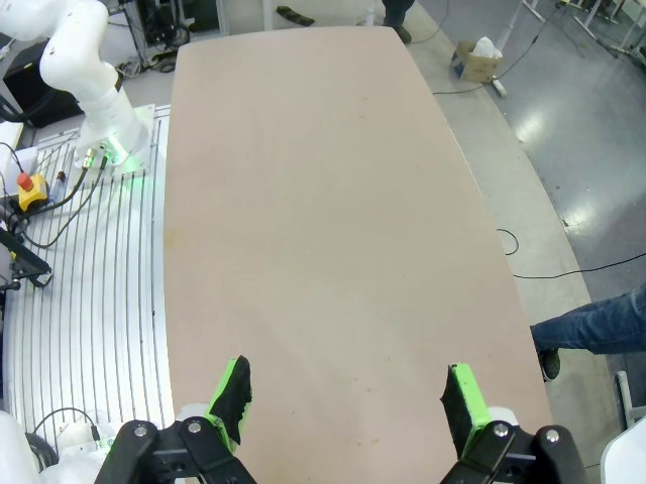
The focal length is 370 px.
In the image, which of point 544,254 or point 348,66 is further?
point 544,254

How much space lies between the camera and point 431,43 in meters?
2.354

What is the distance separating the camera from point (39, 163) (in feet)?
2.649

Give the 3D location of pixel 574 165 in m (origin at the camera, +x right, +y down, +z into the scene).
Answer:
(1.665, -0.597, 1.941)

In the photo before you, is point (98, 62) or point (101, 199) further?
point (101, 199)

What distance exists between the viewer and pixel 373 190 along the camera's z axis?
648 millimetres

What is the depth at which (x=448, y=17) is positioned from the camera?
257.2 centimetres

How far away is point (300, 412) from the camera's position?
0.491 m

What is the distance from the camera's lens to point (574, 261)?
164.8 cm

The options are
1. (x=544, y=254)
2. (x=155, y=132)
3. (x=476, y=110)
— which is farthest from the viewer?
(x=476, y=110)

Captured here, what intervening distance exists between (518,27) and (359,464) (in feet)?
12.715

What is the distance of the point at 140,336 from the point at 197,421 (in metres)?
0.670

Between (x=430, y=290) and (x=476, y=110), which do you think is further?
(x=476, y=110)

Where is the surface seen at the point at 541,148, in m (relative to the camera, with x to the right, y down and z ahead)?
(1.406, -0.692, 1.970)

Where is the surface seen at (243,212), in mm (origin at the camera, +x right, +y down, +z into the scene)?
(-140, -76, 617)

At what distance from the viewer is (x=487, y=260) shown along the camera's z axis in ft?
1.976

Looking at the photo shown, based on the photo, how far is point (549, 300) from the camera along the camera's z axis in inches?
61.17

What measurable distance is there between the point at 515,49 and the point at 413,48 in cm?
106.7

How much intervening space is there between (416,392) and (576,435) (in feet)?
4.735

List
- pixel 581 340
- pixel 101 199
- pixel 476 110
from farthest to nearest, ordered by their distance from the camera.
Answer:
1. pixel 476 110
2. pixel 581 340
3. pixel 101 199

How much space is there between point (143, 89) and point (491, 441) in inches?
98.75

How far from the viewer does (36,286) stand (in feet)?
2.149

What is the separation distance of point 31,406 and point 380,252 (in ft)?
2.701
